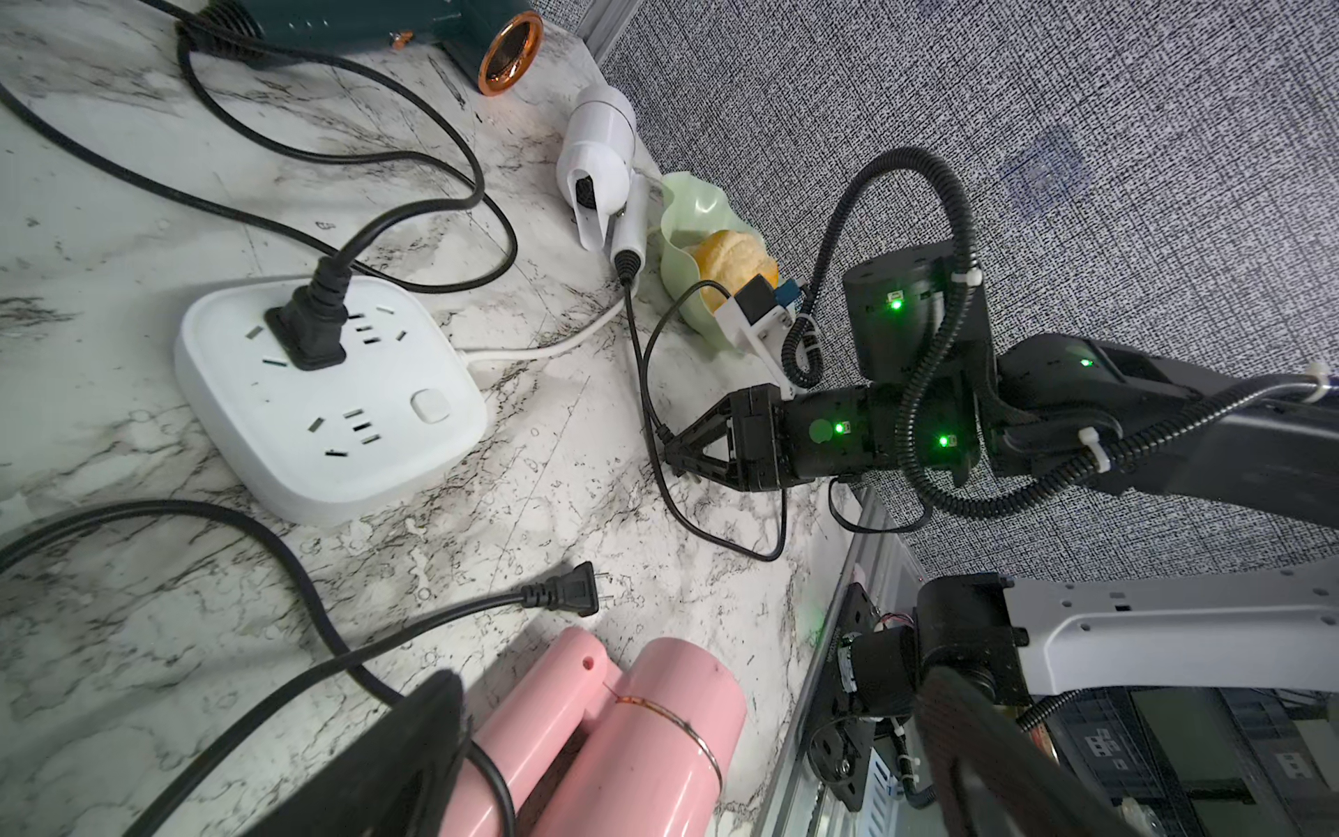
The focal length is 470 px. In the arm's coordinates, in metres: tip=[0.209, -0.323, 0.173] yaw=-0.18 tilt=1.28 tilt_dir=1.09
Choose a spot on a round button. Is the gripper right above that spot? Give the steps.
Round button: at (430, 406)
Spot straight below the gripper: (395, 762)
Gap right in the picture ≈ -0.043 m, after correcting for the viewing angle (in raw pixels, the point is right of the landing spot)
Gap up in the picture ≈ 0.127 m
Picture right, in the arm's axes = (cos(yaw), sin(yaw)) = (cos(-0.18), sin(-0.18)) = (0.984, -0.179)
Picture up, in the arm's axes = (-sin(yaw), cos(yaw)) = (0.179, 0.984)
Move = gap right · picture right + gap up · picture up = -0.043 · (0.984, -0.179) + 0.127 · (0.179, 0.984) = (-0.020, 0.133) m
Goal = tip + move = (0.209, -0.323) + (-0.020, 0.133) = (0.189, -0.190) m
Distance to move = √((-0.020)² + 0.133²) = 0.134 m
Lined up (within 0.02 m)? 0.134 ≥ 0.02, so no
